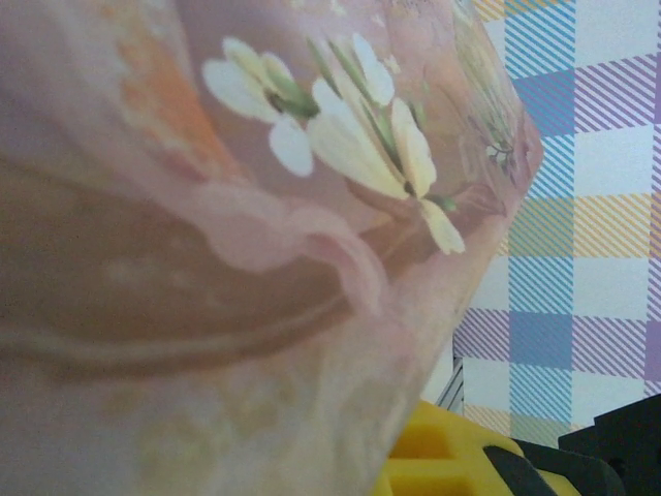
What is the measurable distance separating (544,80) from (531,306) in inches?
13.16

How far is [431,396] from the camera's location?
1.783 ft

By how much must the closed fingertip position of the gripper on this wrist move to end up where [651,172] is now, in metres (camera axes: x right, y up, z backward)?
(0.428, 0.137, -0.434)

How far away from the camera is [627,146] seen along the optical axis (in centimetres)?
53.5

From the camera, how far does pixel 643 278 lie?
54.9 cm

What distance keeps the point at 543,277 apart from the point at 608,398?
19.9 cm

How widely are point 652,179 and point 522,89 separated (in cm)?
20.9

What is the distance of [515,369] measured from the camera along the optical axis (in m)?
0.654

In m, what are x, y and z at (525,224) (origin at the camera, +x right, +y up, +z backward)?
(0.305, 0.037, -0.613)

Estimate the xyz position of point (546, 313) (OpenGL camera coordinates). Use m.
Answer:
(0.341, -0.099, -0.618)

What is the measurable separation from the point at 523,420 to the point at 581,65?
0.543m

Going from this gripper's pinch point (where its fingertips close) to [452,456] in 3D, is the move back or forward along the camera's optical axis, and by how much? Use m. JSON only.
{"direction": "back", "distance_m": 0.033}

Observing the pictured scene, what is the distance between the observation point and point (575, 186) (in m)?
0.573

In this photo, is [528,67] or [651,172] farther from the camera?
[528,67]

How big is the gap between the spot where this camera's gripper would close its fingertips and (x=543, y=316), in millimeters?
630

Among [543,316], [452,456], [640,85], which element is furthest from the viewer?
[543,316]

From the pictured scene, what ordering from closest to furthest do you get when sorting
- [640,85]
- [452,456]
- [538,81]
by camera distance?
[452,456]
[640,85]
[538,81]

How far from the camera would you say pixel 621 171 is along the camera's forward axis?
1.781 ft

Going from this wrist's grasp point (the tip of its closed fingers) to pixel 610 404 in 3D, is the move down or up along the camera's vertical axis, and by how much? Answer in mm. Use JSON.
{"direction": "down", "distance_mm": 194}

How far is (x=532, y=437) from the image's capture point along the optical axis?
2.156 feet

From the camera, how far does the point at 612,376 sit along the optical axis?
586 mm

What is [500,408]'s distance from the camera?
0.676 m

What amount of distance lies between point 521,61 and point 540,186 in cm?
18.3

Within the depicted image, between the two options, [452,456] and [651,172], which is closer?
[452,456]

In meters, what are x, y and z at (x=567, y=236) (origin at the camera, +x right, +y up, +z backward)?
(0.355, 0.019, -0.588)

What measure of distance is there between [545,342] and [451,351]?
0.472 ft

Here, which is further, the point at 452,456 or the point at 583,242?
the point at 583,242
